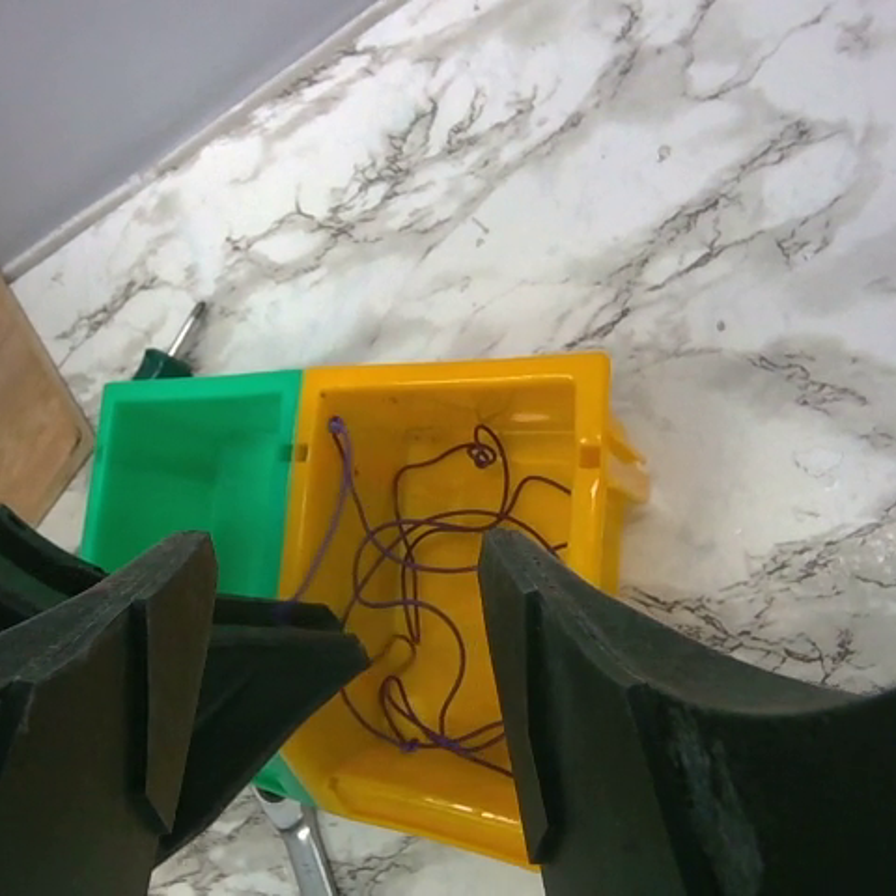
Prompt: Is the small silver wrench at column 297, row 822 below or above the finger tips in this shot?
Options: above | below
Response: below

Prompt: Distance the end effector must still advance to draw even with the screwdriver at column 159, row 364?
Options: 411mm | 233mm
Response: 233mm

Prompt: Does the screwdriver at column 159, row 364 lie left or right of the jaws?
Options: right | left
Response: left

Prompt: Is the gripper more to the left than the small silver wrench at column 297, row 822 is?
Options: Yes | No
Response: No

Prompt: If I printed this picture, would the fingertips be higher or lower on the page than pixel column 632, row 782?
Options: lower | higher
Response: higher

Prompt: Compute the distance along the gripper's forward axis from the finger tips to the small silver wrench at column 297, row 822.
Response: 6mm

